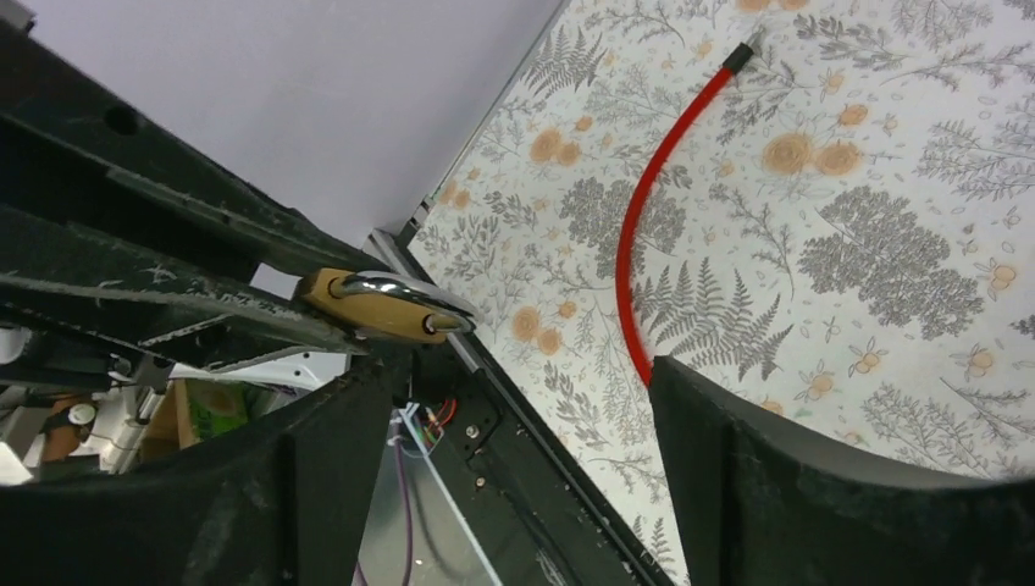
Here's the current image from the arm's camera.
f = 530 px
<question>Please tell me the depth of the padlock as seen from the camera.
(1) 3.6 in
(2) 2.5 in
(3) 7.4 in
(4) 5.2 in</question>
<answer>(4)</answer>
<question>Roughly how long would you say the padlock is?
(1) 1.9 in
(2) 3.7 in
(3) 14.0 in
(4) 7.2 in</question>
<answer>(1)</answer>
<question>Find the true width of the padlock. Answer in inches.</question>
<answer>0.7 in</answer>
